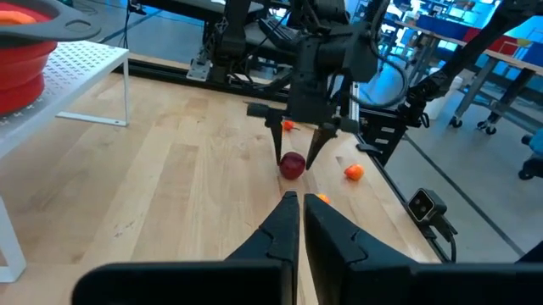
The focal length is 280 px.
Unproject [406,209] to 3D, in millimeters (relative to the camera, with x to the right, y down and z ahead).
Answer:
(235, 96, 482)

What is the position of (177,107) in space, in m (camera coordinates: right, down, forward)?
(-0.211, -0.106, 0.603)

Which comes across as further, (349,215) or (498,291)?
(349,215)

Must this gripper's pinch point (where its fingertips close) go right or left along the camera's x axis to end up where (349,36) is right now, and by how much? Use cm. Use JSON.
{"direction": "right", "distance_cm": 9.1}

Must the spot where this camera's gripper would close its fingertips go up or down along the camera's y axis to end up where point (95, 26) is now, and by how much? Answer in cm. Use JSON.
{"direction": "up", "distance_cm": 12.8}

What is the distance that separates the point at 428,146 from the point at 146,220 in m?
3.14

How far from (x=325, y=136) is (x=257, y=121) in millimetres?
230

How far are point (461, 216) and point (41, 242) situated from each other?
7.730ft

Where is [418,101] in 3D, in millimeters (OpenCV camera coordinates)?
(437, -163, 823)

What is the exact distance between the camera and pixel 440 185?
7.477 feet

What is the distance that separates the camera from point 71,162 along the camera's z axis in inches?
15.41

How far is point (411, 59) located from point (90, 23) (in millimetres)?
5109

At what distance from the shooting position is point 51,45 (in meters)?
0.22

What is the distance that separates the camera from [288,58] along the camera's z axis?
1.10m

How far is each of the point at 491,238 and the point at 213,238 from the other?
2.20 meters

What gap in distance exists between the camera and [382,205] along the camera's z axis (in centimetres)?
47.9

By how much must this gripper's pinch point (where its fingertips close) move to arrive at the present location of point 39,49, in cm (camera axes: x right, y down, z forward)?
(-18.5, -9.8, 9.4)

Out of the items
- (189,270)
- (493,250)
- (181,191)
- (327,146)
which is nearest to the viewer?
(189,270)

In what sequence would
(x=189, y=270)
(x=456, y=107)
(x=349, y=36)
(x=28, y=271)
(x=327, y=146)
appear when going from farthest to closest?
1. (x=456, y=107)
2. (x=327, y=146)
3. (x=349, y=36)
4. (x=28, y=271)
5. (x=189, y=270)

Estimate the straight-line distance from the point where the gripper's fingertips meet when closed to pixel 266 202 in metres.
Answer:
0.31

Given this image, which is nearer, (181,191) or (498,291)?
(498,291)

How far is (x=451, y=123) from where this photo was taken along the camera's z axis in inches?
144.07

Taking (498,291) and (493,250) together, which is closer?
(498,291)

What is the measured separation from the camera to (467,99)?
357.1cm

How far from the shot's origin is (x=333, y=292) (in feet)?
0.23

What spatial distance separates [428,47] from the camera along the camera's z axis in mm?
4200

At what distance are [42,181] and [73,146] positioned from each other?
0.08 m
